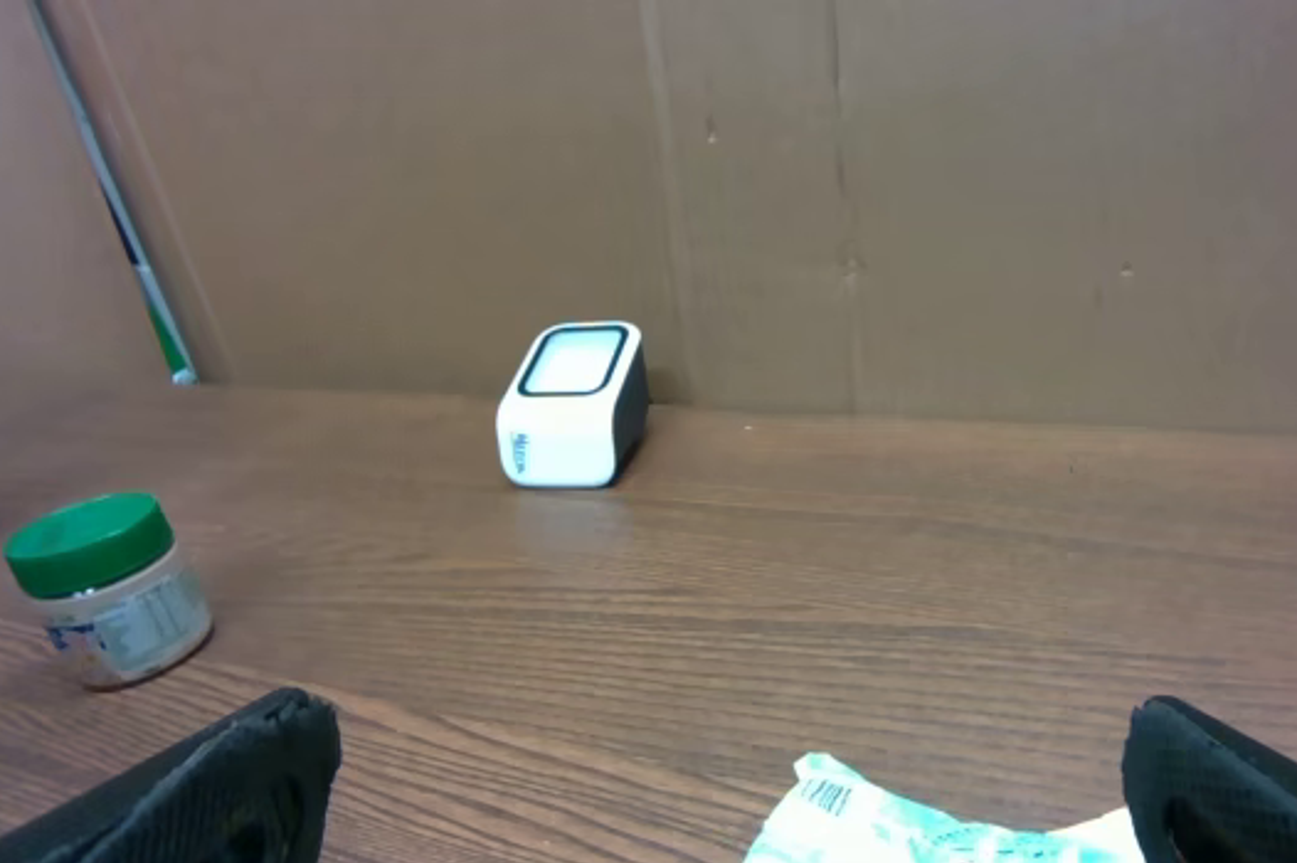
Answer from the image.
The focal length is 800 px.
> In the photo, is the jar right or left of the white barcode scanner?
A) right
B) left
B
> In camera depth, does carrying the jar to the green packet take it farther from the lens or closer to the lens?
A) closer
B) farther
A
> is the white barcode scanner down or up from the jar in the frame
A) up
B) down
A
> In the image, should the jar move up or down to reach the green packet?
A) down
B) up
A
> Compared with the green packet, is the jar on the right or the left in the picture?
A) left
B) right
A
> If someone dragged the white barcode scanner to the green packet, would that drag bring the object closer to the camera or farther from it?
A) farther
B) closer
B
